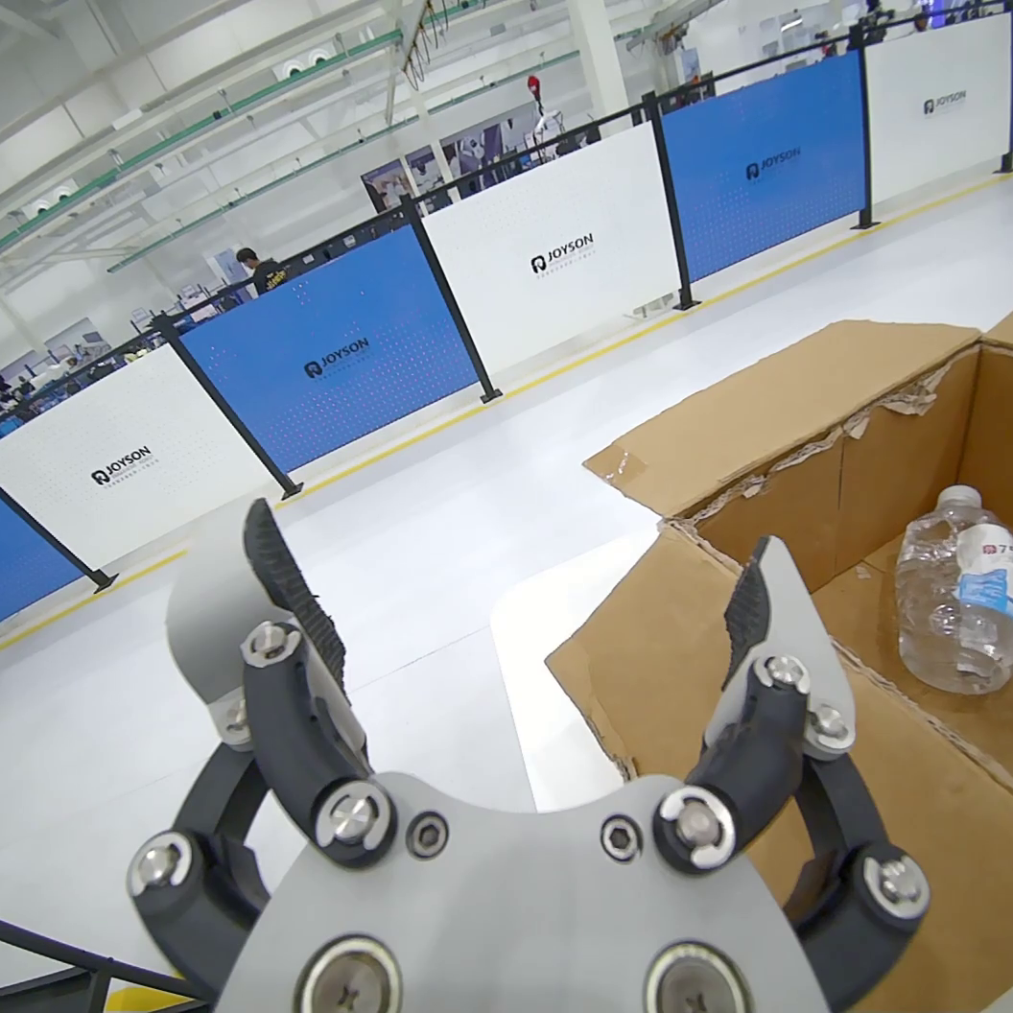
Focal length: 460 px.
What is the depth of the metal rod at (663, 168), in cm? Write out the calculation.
Physical span ≈ 116.0 cm
Opposite edges: (651, 91), (687, 307)
Apparent span = sqrt((687 - 651)^2 + (307 - 91)^2) = 219 px
Distance = focal length * physical span / apparent span = 460 * 116.0 / 219 = 243.7 cm
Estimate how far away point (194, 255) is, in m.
7.61
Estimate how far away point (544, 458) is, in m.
2.09
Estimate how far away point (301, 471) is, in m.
2.92
